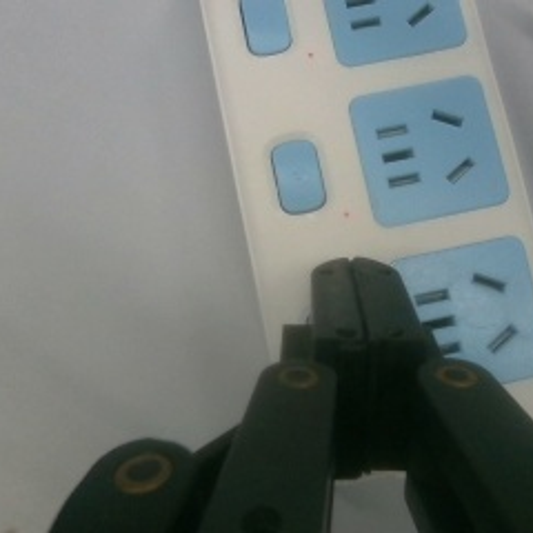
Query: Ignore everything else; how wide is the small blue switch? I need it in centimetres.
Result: Approximately 1.1 centimetres.
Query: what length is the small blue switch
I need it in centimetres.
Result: Approximately 1.8 centimetres.
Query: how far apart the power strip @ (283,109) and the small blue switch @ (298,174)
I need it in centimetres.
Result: Approximately 1.7 centimetres.
